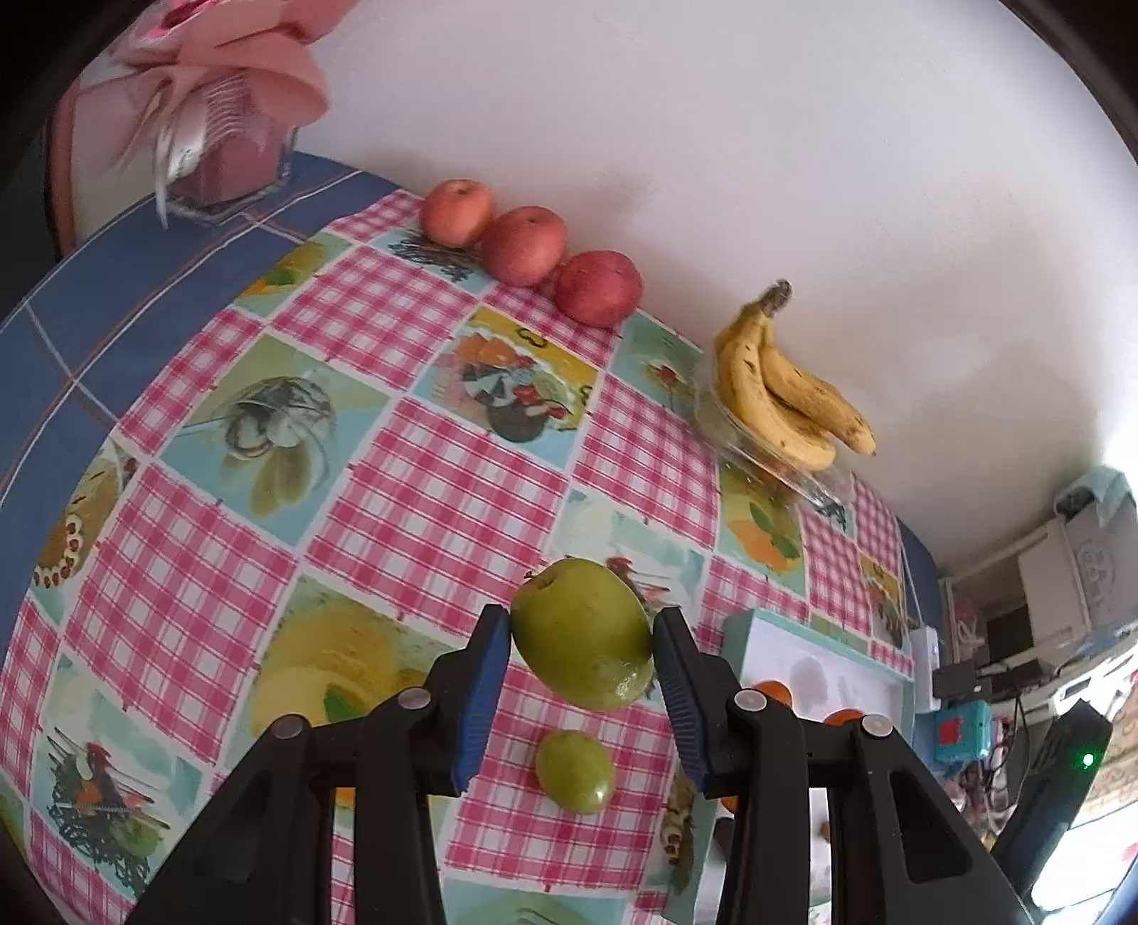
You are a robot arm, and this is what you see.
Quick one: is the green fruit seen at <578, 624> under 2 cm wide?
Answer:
No.
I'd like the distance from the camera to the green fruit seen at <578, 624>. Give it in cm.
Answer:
Close to 10.5 cm.
